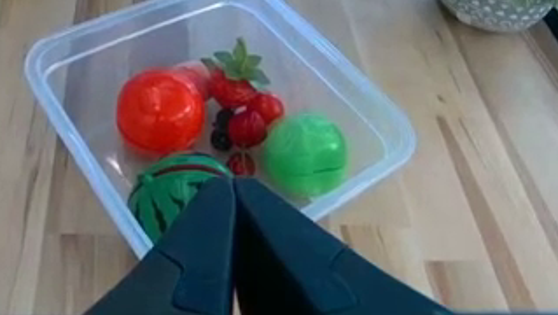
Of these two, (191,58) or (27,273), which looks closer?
(27,273)

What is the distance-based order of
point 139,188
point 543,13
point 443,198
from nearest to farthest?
point 139,188 < point 443,198 < point 543,13

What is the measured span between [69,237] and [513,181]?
0.313 m

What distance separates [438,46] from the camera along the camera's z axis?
52.2 cm

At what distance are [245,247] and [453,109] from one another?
41.5 centimetres

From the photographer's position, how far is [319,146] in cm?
34.9

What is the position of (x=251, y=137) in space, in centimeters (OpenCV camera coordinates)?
(-1.9, -1.3, 37.0)

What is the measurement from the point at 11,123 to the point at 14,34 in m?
0.092

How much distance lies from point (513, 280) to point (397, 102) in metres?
0.150

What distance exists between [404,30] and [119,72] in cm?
26.5

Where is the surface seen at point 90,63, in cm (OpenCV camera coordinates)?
(-13.3, -6.6, 38.0)

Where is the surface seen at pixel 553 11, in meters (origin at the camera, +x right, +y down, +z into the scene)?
(0.254, -0.139, 0.573)

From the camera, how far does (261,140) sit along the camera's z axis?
0.377 metres

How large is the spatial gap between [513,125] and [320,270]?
17.57 inches

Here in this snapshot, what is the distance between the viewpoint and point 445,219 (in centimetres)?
40.7

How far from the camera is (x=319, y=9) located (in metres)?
0.516

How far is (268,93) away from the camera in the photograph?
1.266 feet

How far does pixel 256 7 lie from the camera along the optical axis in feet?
1.299

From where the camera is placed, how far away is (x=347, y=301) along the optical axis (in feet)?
0.211

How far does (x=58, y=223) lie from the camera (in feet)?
1.082

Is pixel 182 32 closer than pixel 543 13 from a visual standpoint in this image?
Yes

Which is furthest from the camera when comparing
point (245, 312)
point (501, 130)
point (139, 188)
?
point (501, 130)

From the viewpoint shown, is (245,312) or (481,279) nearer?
(245,312)
